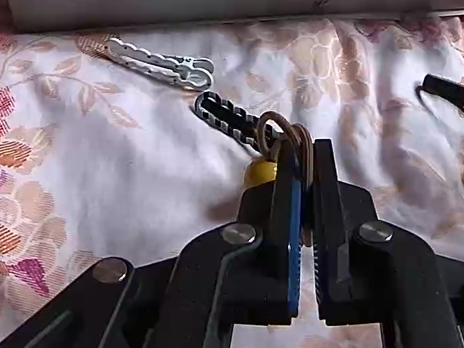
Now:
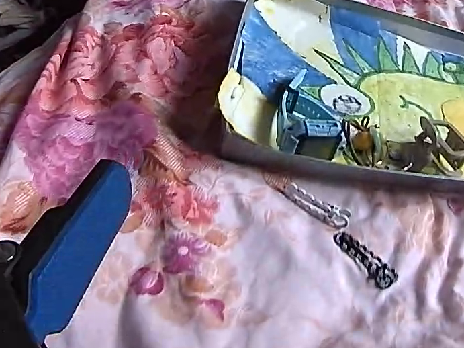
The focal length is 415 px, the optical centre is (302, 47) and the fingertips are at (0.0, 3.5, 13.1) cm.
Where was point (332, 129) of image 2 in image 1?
out of view
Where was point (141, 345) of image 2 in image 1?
out of view
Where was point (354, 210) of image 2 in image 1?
[219, 59]
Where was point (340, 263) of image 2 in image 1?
[212, 146]
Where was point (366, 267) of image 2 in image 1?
[253, 144]
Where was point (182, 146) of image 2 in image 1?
out of view
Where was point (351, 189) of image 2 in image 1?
[209, 31]
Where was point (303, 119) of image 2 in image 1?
out of view
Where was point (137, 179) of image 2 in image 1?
out of view
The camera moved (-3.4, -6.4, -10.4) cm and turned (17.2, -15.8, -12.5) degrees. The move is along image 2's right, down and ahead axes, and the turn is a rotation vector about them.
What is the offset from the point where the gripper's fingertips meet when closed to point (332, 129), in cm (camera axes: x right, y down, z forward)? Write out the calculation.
Match in image 1: out of view, so can't triangulate
Depth by eye ~ 32.4 cm
Right of the camera = (x - centre x) * depth / focal length = (332 - 302) * 32.4 / 415 = 2.3 cm
Down from the camera = (y - centre y) * depth / focal length = (129 - 47) * 32.4 / 415 = 6.4 cm
From the fingertips = (right, down, depth) - fingertips = (2.3, 6.4, 32.4) - (0.0, 3.5, 13.1) = (2.3, 2.9, 19.3) cm
Would the fingertips close on that exact spot? no
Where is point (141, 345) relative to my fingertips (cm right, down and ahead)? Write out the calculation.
Match in image 1: out of view, so can't triangulate
Depth by eye ~ 17.6 cm
Right of the camera ~ -9.1 cm
Down from the camera ~ 16.9 cm
From the fingertips = (right, down, depth) - fingertips = (-9.1, 16.9, 17.6) - (0.0, 3.5, 13.1) = (-9.1, 13.4, 4.5) cm
Would the fingertips close on that exact spot? no
